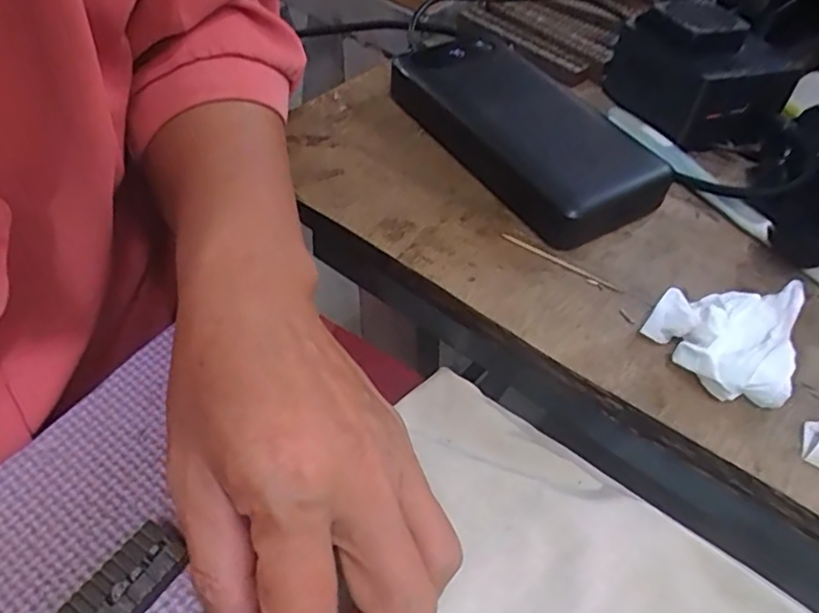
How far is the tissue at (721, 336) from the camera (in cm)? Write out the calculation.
Edges: (640, 330), (793, 328)
Actual size ≈ 5.9 cm
Size in the image = sqrt((793 - 640)^2 + (330 - 328)^2) = 153 px
Focal length ≈ 620 px
Distance = focal length * actual size / size in the image = 620 * 5.9 / 153 = 23.9 cm
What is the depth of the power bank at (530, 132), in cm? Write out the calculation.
Edges: (407, 51), (631, 222)
Actual size ≈ 14.8 cm
Size in the image = sqrt((631 - 407)^2 + (222 - 51)^2) = 282 px
Distance = focal length * actual size / size in the image = 620 * 14.8 / 282 = 32.5 cm
